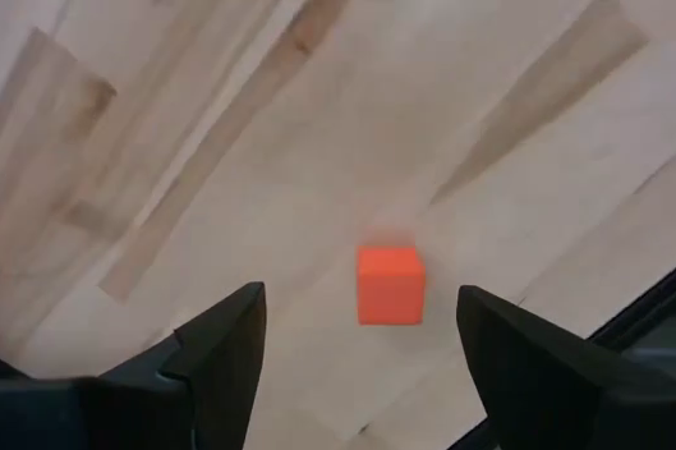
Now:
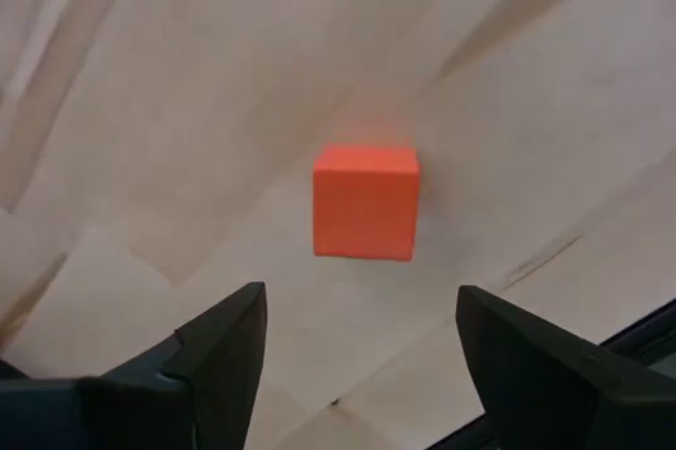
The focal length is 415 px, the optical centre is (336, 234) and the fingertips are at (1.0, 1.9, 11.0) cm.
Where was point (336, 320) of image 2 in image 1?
[365, 366]
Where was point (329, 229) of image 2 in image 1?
[368, 307]
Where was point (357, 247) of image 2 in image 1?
[389, 320]
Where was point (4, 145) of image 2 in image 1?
[125, 255]
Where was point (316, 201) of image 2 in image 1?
[359, 291]
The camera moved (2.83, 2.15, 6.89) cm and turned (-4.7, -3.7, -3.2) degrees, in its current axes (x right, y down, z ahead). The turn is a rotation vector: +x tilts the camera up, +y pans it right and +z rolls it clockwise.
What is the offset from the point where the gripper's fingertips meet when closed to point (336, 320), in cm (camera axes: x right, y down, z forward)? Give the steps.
In image 1: (365, 366)
Lens distortion: small
With the camera's turn undone = (365, 366) rotated by (4.7, 3.7, 3.2) degrees = (385, 332)
Parallax in x = 385 - 336 = 49 px
Pixels from centre = 385 - 336 = 49 px
Depth = (focal length * move right - pixels from centre * move ahead) / parallax = (415 * 2.83 - 49 * 6.89) / 49 = (1174.45 - 337.61) / 49 = 836.84 / 49 = 17.1 cm
Right of the camera = (x - centre x) * depth / focal length = (336 - 336) * 17.1 / 415 = 0.0 cm
Down from the camera = (y - centre y) * depth / focal length = (320 - 234) * 17.1 / 415 = 3.5 cm
From the fingertips = (right, down, depth) - fingertips = (0.0, 3.5, 17.1) - (1.0, 1.9, 11.0) = (-1.0, 1.6, 6.1) cm
Would closing now pinch that exact spot? no
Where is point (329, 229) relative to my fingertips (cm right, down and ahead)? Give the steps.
In image 1: (368, 307)
Lens distortion: small
With the camera's turn undone = (368, 307) rotated by (4.7, 3.7, 3.2) degrees = (391, 275)
Parallax in x = 391 - 329 = 62 px
Pixels from centre = 391 - 336 = 55 px
Depth = (focal length * move right - pixels from centre * move ahead) / parallax = (415 * 2.83 - 55 * 6.89) / 62 = (1174.45 - 378.95) / 62 = 795.5 / 62 = 12.8 cm
Right of the camera = (x - centre x) * depth / focal length = (329 - 336) * 12.8 / 415 = -0.2 cm
Down from the camera = (y - centre y) * depth / focal length = (229 - 234) * 12.8 / 415 = -0.2 cm
From the fingertips = (right, down, depth) - fingertips = (-0.2, -0.2, 12.8) - (1.0, 1.9, 11.0) = (-1.2, -2.1, 1.8) cm
Would closing now pinch that exact spot? no
